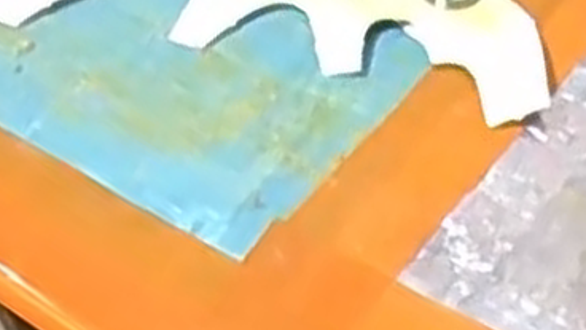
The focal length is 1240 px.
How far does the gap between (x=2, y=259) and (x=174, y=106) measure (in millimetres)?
80

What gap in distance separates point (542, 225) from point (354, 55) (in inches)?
3.83

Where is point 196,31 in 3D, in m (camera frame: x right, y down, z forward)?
(-0.035, -0.048, 0.443)

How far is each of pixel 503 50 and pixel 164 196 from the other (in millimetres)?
121

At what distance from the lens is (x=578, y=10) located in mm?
418

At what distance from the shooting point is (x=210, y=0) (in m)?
0.453

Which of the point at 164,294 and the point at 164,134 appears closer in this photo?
the point at 164,294

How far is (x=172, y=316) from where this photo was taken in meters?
0.351

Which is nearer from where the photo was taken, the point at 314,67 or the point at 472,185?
the point at 472,185

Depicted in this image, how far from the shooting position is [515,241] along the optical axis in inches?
14.02

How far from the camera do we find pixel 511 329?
0.335m

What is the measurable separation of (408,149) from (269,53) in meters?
0.068

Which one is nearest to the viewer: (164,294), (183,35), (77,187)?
(164,294)

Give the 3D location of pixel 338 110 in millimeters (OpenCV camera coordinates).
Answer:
(15, -18, 403)

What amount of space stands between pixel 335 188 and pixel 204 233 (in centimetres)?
4.2

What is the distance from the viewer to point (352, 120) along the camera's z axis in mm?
400

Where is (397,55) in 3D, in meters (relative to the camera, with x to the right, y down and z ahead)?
(0.035, -0.037, 0.418)

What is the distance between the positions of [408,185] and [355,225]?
21 millimetres

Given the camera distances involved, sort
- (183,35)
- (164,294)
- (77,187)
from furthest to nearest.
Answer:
1. (183,35)
2. (77,187)
3. (164,294)

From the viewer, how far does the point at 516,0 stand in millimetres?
430

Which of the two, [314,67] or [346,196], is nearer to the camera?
[346,196]

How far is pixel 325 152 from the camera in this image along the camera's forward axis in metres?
0.391

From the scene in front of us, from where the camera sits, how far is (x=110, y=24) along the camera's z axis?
45.4 cm
